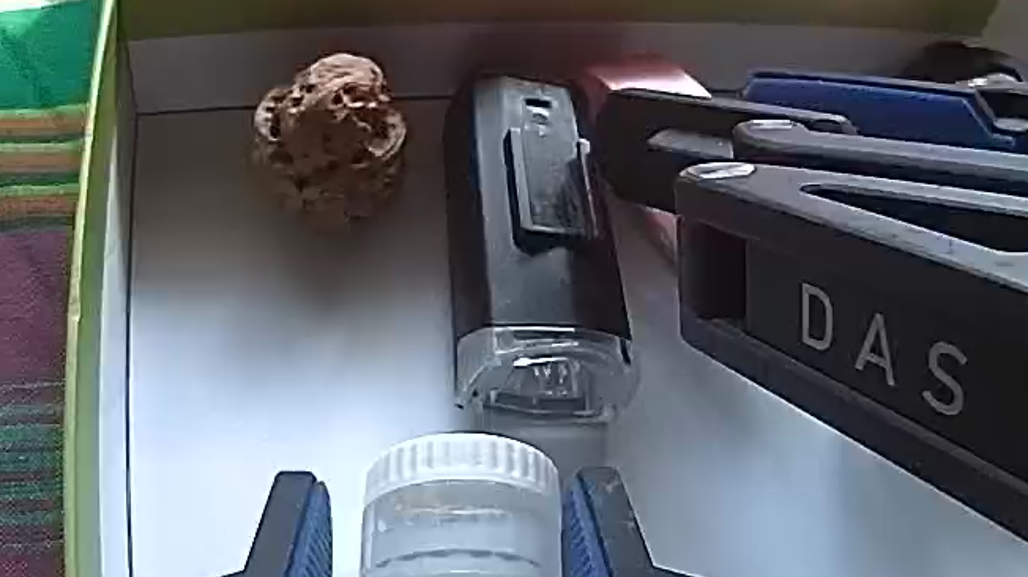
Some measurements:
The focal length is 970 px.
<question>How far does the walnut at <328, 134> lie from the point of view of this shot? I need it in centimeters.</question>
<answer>The depth is 15.7 cm.</answer>
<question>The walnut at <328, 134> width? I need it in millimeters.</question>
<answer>25 mm wide.</answer>
